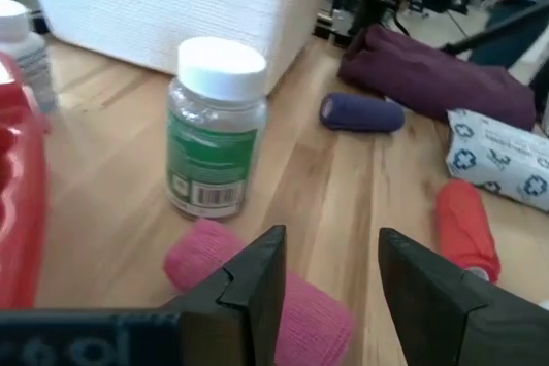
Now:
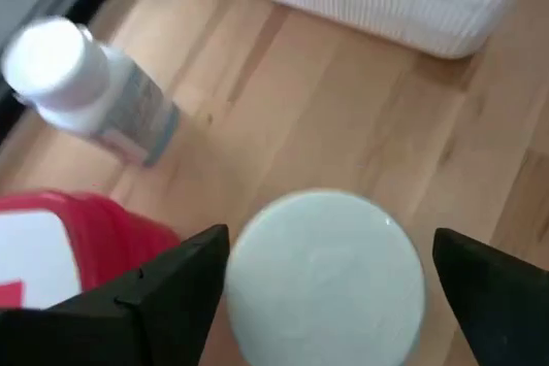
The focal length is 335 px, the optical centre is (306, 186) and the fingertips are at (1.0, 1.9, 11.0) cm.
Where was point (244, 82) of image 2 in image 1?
[114, 100]
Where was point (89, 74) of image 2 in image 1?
[16, 25]
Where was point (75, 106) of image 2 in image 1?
out of view
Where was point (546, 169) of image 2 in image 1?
[306, 151]
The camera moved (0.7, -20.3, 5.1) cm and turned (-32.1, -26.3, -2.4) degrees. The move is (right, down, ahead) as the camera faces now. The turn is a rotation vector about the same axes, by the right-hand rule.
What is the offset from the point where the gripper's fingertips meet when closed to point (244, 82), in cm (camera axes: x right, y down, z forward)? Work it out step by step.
Match in image 1: (114, 100)
Lens distortion: small
Corrected for the turn = (114, 100) rotated by (32.1, 26.3, 2.4) degrees = (264, -135)
Parallax in y = -135 - 82 = -217 px
Pixels from centre = -135 - 186 = -321 px
Depth = (focal length × move down - pixels from centre × move ahead) / parallax = (335 × (-20.3) - (-321) × 5.1) / (-217) = (-6800.5 - (-1637.1)) / (-217) = -5163.4 / (-217) = 23.8 cm
Right of the camera = (x - centre x) × depth / focal length = (244 - 306) × 23.8 / 335 = -4.4 cm
Down from the camera = (y - centre y) × depth / focal length = (82 - 186) × 23.8 / 335 = -7.4 cm
Offset = (right, down, depth) - fingertips = (-4.4, -7.4, 23.8) - (1.0, 1.9, 11.0) = (-5.4, -9.3, 12.8) cm
Would closing now pinch that exact spot? no
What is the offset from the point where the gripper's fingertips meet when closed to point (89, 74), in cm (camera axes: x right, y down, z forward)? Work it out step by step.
Match in image 1: (16, 25)
Lens distortion: small
Corrected for the turn = (16, 25) rotated by (32.1, 26.3, 2.4) degrees = (154, -227)
Parallax in y = -227 - 74 = -301 px
Pixels from centre = -227 - 186 = -413 px
Depth = (focal length × move down - pixels from centre × move ahead) / parallax = (335 × (-20.3) - (-413) × 5.1) / (-301) = (-6800.5 - (-2106.3)) / (-301) = -4694.2 / (-301) = 15.6 cm
Right of the camera ≈ -10.3 cm
Down from the camera ≈ -5.3 cm
Offset = (right, down, depth) - fingertips = (-10.3, -5.3, 15.6) - (1.0, 1.9, 11.0) = (-11.3, -7.2, 4.6) cm
Would closing now pinch that exact spot? no
